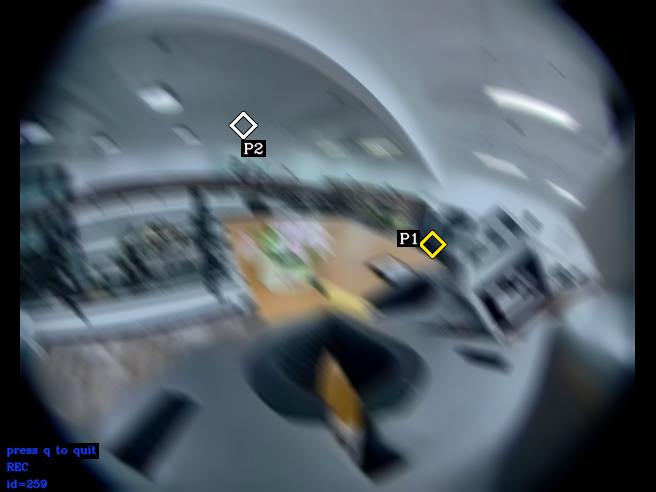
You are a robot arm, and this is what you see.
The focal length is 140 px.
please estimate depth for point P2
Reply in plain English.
About 3.76 metres from the camera.
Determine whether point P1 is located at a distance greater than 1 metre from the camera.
yes
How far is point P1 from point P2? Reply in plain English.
6.24 metres
